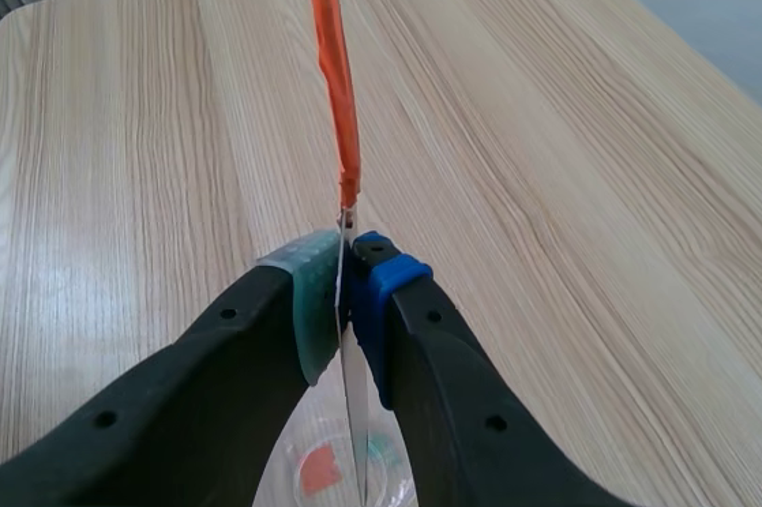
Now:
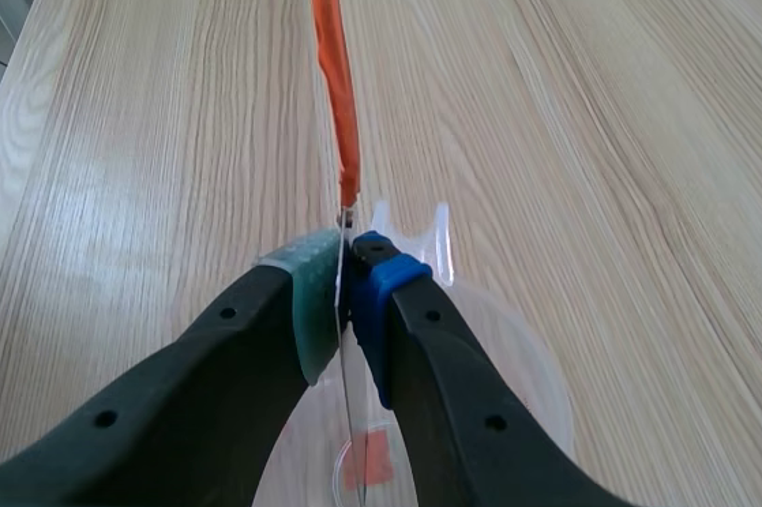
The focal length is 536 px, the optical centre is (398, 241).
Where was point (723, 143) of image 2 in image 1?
[581, 150]
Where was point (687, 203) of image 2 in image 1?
[555, 208]
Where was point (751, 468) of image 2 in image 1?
[616, 415]
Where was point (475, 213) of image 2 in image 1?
hidden
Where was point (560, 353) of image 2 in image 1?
hidden
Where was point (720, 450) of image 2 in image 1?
[592, 406]
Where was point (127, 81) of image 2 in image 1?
[74, 189]
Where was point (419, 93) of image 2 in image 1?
[325, 153]
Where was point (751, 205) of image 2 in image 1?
[607, 199]
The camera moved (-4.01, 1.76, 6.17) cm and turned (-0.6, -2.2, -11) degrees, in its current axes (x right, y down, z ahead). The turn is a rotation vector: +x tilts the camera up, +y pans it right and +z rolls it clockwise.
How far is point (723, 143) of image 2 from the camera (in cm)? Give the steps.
In image 1: (581, 150)
Lens distortion: small
Corrected for the turn = (581, 150) rotated by (0.6, 2.2, 11) degrees = (619, 182)
Disparity in x = 619 - 723 = -104 px
Pixels from centre = 619 - 398 = 221 px
Depth = (focal length · move right - pixels from centre · move ahead) / disparity = (536 · (-4.01) - 221 · 6.17) / (-104) = (-2149.36 - 1363.57) / (-104) = -3512.93 / (-104) = 33.8 cm
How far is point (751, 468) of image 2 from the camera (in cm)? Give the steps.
In image 1: (616, 415)
Lens distortion: small
Corrected for the turn = (616, 415) rotated by (0.6, 2.2, 11) degrees = (602, 452)
Disparity in x = 602 - 751 = -149 px
Pixels from centre = 602 - 398 = 204 px
Depth = (focal length · move right - pixels from centre · move ahead) / disparity = (536 · (-4.01) - 204 · 6.17) / (-149) = (-2149.36 - 1258.68) / (-149) = -3408.04 / (-149) = 22.9 cm
